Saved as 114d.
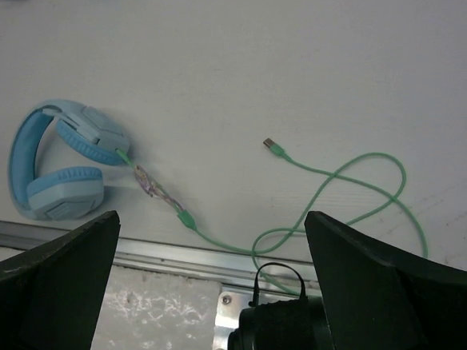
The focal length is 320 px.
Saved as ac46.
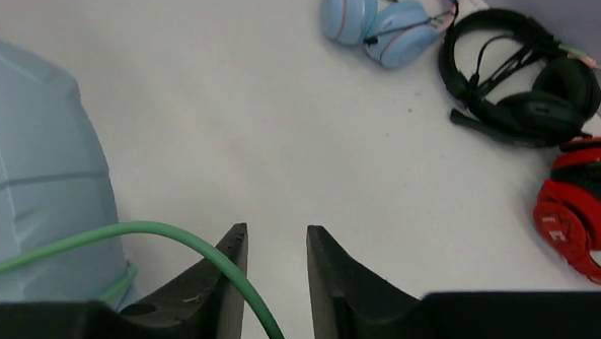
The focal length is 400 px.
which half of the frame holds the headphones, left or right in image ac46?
Right.
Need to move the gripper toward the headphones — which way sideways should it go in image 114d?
Left.
